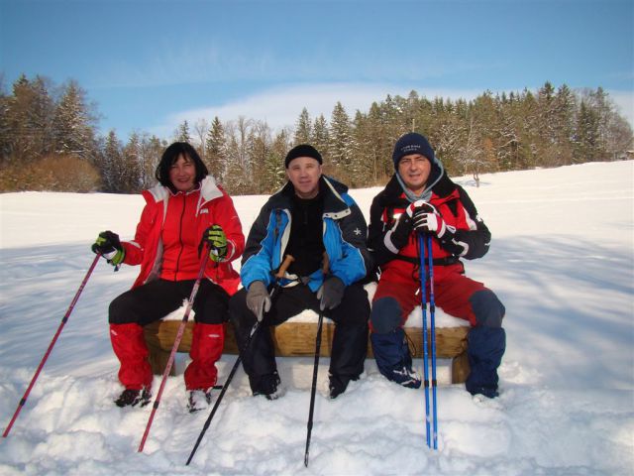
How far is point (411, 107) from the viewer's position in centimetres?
4988

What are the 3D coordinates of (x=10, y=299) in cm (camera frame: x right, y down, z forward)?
(-416, 84, 534)

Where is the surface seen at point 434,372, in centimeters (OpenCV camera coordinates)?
(76, 87, 254)

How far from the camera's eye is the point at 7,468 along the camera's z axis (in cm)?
218

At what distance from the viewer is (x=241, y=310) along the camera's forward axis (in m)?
2.91

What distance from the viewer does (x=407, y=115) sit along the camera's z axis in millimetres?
48344

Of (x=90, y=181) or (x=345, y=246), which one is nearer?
(x=345, y=246)

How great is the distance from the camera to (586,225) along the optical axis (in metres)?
10.2

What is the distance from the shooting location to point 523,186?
26.0 metres

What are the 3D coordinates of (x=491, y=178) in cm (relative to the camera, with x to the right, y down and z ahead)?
(1556, -533, 3500)

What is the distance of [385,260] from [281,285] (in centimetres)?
90

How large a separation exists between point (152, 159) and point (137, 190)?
9.45m

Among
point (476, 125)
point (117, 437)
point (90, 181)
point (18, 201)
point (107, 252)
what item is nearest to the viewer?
point (117, 437)

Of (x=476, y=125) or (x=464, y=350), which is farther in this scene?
(x=476, y=125)

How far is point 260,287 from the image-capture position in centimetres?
291

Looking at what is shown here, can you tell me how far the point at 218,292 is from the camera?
3154mm

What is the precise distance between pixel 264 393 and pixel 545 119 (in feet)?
189

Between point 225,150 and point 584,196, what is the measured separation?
42723 millimetres

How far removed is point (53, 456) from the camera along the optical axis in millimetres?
2303

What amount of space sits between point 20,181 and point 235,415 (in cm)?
3240

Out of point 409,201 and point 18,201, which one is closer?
point 409,201

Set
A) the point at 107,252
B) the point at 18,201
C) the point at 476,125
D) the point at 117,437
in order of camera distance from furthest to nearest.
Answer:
1. the point at 476,125
2. the point at 18,201
3. the point at 107,252
4. the point at 117,437

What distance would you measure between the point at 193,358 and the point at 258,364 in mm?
515
